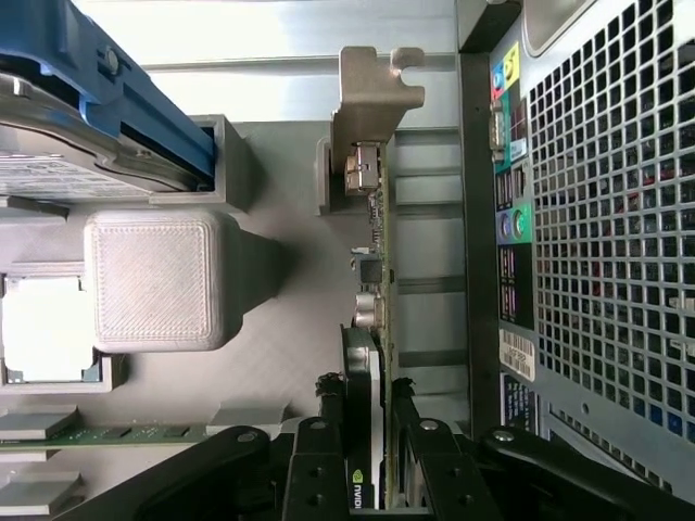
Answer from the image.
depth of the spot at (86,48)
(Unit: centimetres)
approx. 8.9 centimetres
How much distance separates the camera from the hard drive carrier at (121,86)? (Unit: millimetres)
approx. 105 millimetres
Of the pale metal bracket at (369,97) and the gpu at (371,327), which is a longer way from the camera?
the gpu
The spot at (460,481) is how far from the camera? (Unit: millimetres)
approx. 80 millimetres
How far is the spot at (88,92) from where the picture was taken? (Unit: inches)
approx. 3.6 inches
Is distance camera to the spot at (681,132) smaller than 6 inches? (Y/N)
Y
